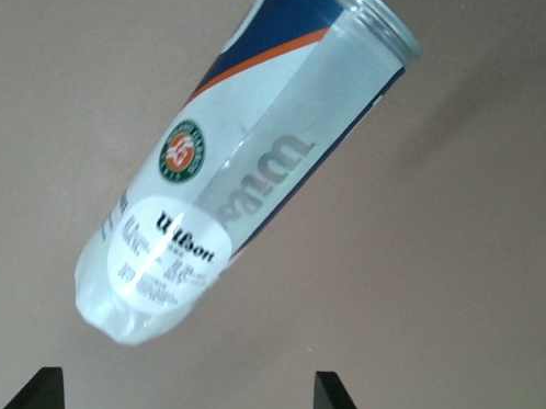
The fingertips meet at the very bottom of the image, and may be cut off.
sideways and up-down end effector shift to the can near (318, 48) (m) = right 0.05 and up 0.13
